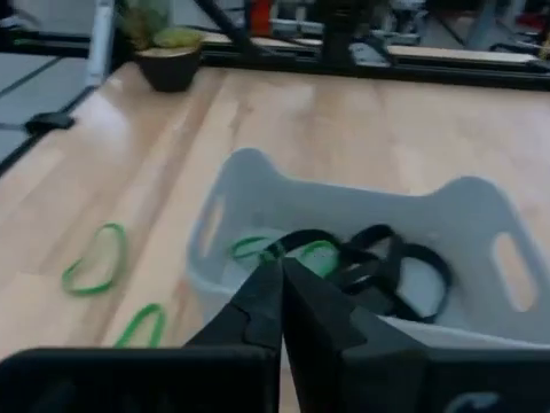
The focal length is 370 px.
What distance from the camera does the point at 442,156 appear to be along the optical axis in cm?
44.6

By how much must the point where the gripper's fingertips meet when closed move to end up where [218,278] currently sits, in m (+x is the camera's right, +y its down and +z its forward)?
(-0.044, 0.034, 0.165)

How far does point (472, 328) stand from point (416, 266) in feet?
0.196

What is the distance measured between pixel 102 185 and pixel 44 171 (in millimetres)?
72

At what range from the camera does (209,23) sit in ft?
2.075

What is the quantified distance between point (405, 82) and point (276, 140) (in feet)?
0.942

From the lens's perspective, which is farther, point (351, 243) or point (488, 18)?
point (488, 18)

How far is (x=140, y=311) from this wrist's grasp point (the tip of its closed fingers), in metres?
0.182

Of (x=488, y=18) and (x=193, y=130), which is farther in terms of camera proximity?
(x=488, y=18)

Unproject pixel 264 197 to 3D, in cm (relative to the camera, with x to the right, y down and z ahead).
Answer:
(-1.0, -0.7, 30.4)

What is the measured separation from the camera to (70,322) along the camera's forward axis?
24.4 cm

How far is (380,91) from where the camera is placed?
0.578m

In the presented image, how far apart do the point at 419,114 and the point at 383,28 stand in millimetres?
1698

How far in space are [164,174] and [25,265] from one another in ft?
0.506

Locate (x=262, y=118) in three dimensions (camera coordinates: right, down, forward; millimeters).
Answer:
(-17, -115, 489)

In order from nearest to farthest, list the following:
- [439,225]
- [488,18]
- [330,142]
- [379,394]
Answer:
[379,394] < [439,225] < [330,142] < [488,18]

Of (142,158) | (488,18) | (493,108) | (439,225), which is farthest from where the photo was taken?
(488,18)

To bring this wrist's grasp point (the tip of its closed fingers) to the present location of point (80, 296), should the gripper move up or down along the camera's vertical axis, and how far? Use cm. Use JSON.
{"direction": "down", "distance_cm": 4.7}

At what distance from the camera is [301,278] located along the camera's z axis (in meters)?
0.089

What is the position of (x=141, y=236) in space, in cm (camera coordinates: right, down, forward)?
(-11.5, 2.6, 31.1)

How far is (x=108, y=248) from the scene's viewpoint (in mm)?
297

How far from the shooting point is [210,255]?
250 millimetres

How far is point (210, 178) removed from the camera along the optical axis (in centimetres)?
38.1

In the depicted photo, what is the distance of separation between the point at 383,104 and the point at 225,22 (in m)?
0.279

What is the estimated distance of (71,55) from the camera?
24.93 inches

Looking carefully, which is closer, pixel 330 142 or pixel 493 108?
pixel 330 142

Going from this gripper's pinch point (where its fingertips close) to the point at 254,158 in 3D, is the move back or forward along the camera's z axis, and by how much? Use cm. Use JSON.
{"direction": "forward", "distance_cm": 17.4}
